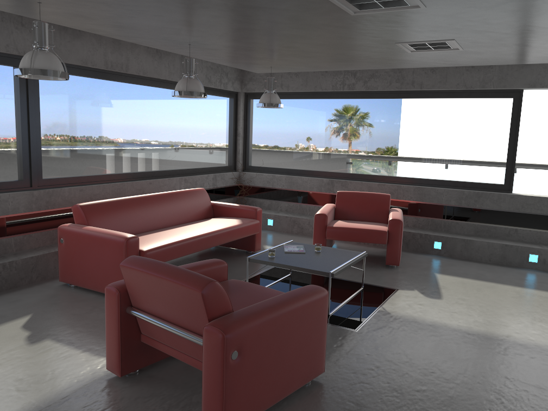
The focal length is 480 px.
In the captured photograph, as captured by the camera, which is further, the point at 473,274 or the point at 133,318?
the point at 473,274

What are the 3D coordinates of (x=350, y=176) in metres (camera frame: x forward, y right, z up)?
(8.28, 1.31, 0.49)

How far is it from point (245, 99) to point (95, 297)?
5288mm

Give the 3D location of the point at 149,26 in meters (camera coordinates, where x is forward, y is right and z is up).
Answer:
(4.43, -1.15, 1.64)

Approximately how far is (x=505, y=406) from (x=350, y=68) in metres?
4.77

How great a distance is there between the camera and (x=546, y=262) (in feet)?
21.3

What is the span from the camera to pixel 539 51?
4972mm

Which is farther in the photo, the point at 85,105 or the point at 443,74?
the point at 443,74

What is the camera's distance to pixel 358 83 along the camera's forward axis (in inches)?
311

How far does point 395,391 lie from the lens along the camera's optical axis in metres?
3.28

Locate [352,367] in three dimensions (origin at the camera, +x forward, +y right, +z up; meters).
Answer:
(3.60, 0.59, -1.21)

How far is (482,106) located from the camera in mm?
7203

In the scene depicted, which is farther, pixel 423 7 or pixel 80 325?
pixel 80 325

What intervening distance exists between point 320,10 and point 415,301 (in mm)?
3124

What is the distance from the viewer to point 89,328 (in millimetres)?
4142

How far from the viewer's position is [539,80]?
664cm

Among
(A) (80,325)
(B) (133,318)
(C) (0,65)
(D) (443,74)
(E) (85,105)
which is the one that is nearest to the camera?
(B) (133,318)

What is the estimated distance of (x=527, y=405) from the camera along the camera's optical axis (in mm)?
3165

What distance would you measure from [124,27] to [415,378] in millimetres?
3911

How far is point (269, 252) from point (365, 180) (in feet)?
11.7

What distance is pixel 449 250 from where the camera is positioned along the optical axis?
7.10m

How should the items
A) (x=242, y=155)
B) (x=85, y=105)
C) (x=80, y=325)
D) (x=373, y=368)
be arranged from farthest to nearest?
1. (x=242, y=155)
2. (x=85, y=105)
3. (x=80, y=325)
4. (x=373, y=368)

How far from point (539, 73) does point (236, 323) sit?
606cm
